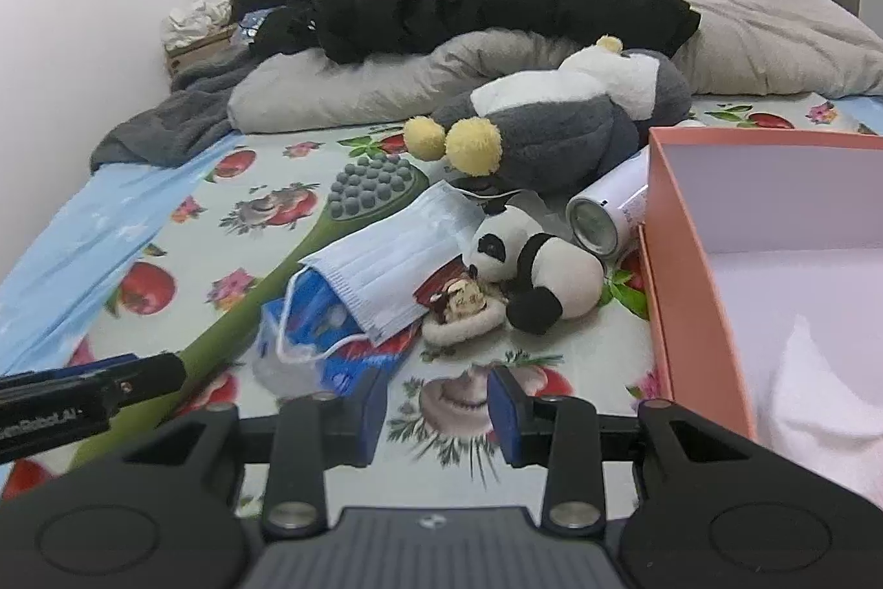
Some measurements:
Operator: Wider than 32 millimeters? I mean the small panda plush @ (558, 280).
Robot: yes
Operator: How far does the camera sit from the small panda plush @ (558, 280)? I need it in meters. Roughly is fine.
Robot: Estimated at 0.33 meters.
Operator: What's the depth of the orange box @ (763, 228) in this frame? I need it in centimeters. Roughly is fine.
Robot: I'd say 34 centimeters.
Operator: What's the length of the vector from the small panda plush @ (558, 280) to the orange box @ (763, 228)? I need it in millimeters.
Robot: The distance is about 197 millimeters.
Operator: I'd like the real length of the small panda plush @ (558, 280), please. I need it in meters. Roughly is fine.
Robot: Approximately 0.10 meters.
